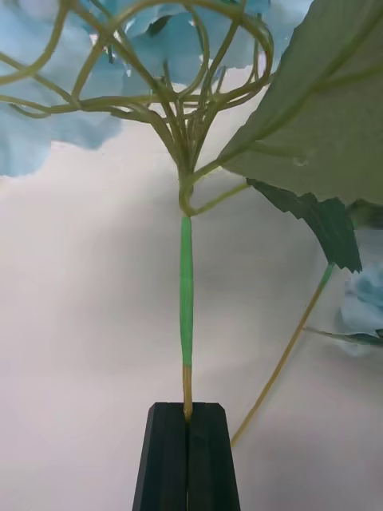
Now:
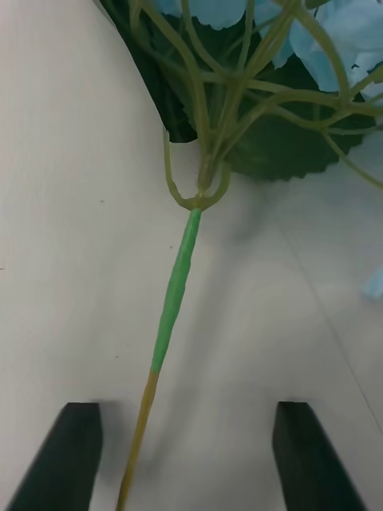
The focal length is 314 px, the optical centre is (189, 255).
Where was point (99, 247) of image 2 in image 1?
[287, 235]
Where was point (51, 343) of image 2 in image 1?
[256, 274]
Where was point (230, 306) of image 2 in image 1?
[342, 280]
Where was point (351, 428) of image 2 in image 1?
out of view
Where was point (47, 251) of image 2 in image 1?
[263, 231]
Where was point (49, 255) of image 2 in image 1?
[263, 233]
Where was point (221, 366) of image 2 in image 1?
[333, 306]
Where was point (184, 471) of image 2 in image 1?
[306, 351]
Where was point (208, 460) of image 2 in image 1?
[319, 348]
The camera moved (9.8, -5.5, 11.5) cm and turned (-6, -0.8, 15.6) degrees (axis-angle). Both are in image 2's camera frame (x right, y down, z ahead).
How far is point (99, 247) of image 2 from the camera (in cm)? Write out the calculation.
In image 1: (287, 235)
Lens distortion: small
Without the rotation = (287, 235) rotated by (6, 0.8, -15.6) degrees = (280, 175)
Parallax in x = 280 − 99 = 181 px
Pixels from centre = 280 − 189 = 91 px
Depth = (focal length × move right − pixels from centre × move ahead) ÷ parallax = (314 × 9.8 − 91 × 11.5) ÷ 181 = (3077.2 − 1046.5) ÷ 181 = 2030.7 ÷ 181 = 11.2 cm
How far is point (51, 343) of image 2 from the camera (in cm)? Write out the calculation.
In image 1: (256, 274)
Lens distortion: small
Without the rotation = (256, 274) rotated by (6, 0.8, -15.6) degrees = (259, 222)
Parallax in x = 259 − 51 = 208 px
Pixels from centre = 259 − 189 = 70 px
Depth = (focal length × move right − pixels from centre × move ahead) ÷ parallax = (314 × 9.8 − 70 × 11.5) ÷ 208 = (3077.2 − 805) ÷ 208 = 2272.2 ÷ 208 = 10.9 cm
